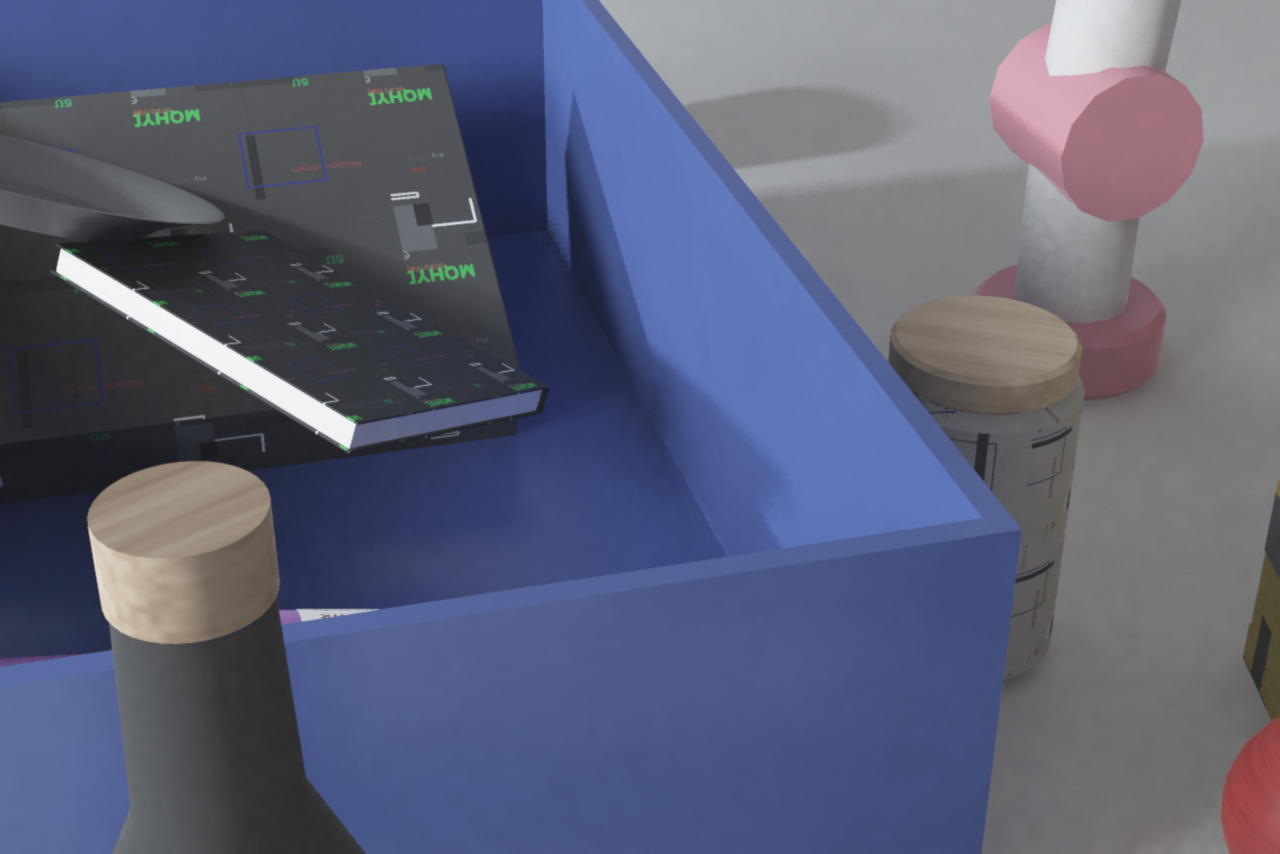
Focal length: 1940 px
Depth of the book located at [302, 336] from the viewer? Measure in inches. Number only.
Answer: 31.2
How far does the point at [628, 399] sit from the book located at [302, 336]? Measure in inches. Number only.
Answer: 8.4
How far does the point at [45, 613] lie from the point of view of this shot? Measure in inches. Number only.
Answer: 31.6
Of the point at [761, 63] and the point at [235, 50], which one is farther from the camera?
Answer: point at [761, 63]
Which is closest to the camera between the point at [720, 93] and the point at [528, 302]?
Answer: point at [528, 302]
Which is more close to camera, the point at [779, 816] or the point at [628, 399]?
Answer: point at [779, 816]
